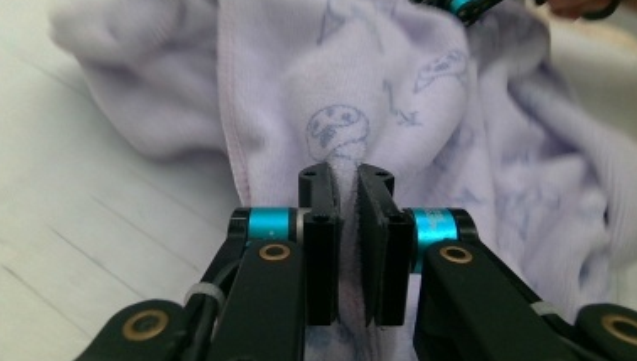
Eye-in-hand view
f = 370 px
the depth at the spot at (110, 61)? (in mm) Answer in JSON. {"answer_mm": 158}
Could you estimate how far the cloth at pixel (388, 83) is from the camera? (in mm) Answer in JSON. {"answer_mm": 156}
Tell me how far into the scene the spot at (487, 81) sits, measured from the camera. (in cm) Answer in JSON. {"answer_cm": 20.2}
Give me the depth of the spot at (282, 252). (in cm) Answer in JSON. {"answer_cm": 7.2}
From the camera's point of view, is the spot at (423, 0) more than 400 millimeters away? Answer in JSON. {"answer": false}
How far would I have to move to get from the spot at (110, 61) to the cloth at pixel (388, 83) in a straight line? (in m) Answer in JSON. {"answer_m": 0.122}
